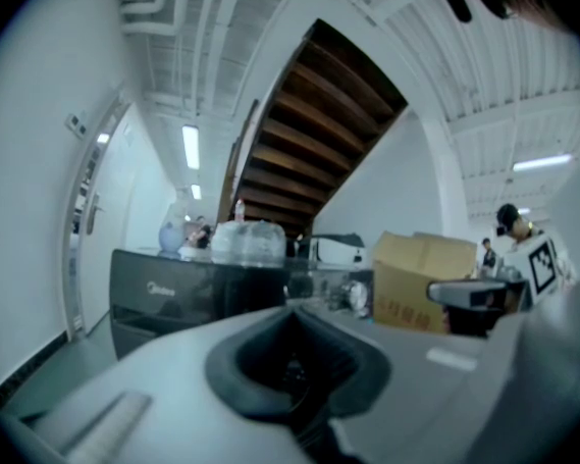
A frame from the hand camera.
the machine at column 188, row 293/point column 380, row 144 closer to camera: the machine at column 188, row 293
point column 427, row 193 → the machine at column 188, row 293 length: 1.735 m
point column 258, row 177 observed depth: 1.617 m
